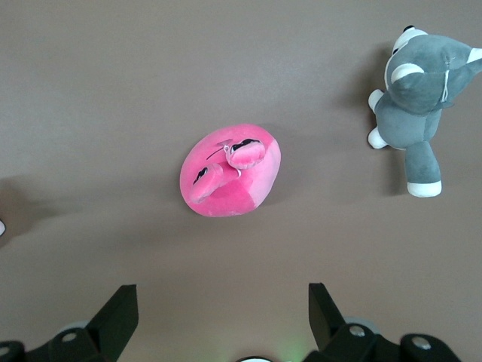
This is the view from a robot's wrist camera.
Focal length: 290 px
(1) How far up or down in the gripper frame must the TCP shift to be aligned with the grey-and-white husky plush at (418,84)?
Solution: up: 16.9 cm
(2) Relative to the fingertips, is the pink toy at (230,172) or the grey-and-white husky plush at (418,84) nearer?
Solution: pink toy
